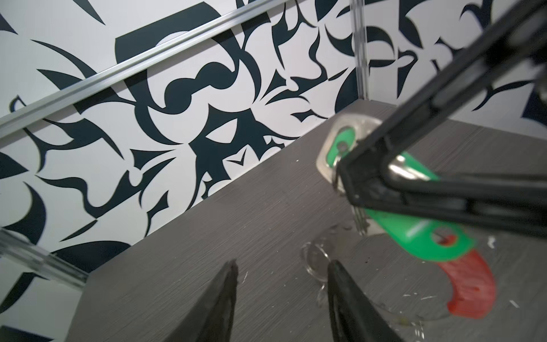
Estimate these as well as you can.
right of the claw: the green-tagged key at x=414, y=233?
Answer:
yes
